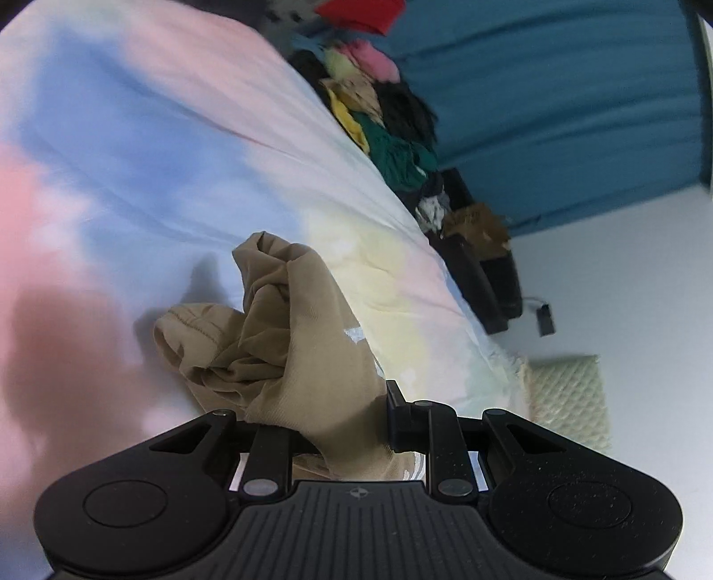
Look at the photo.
The surface at [583, 133] is at a depth of 1155 millimetres.
Measured from the camera, the surface at [577, 114] sits behind the surface at [169, 250] by 884 millimetres.
Going straight from the surface at [551, 415] to the surface at [79, 399] covers 1516 millimetres.
The surface at [346, 200] has a depth from the camera of 416 millimetres.
The depth at the surface at [79, 399] is 126 millimetres.
The range from the camera to the surface at [551, 415] is 1202 millimetres.
A string stretched from the surface at [583, 133] to the surface at [631, 196] would measure 533 millimetres.
